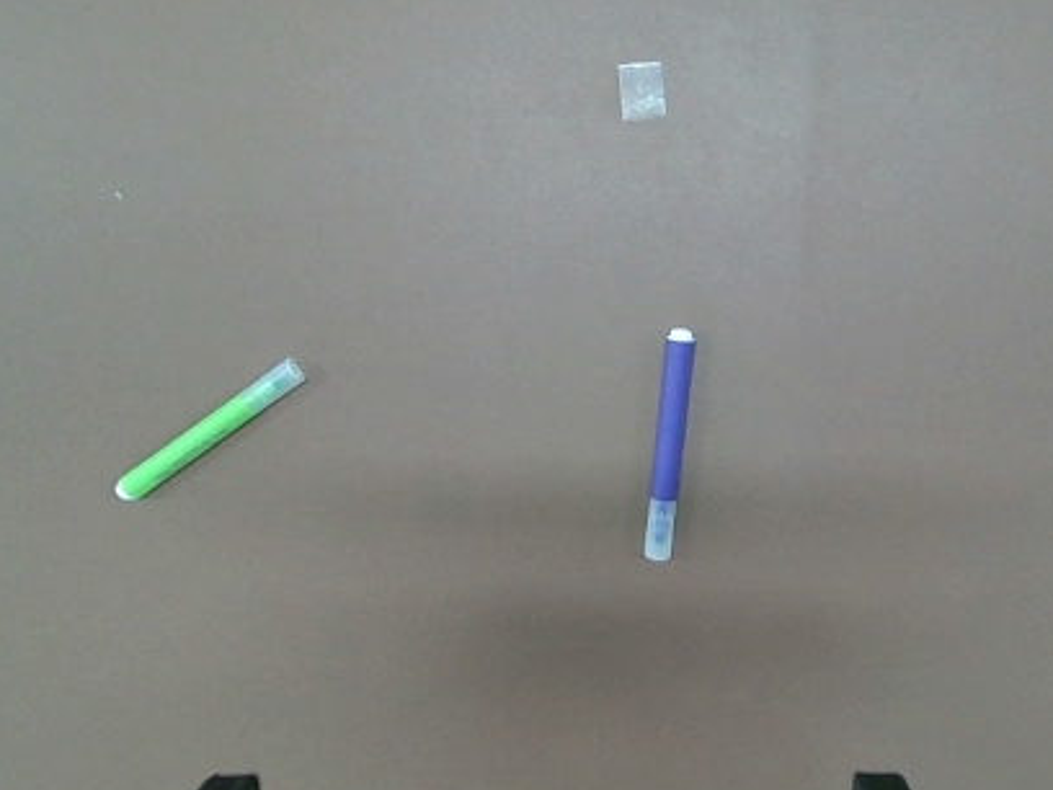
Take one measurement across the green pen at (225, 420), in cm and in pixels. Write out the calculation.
True size ≈ 13.8 cm
Endpoints: (118, 498), (301, 366)
Apparent size = √((301 - 118)² + (498 - 366)²) = 226 px
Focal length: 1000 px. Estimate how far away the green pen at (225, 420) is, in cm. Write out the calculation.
Depth = focal length · true size / apparent size = 1000 · 13.8 / 226 = 61.1 cm
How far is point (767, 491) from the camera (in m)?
0.57
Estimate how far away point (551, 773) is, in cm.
60.8
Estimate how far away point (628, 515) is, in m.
0.58
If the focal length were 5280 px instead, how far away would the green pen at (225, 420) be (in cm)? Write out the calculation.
Depth = focal length · true size / apparent size = 5280 · 13.8 / 226 = 322.4 cm
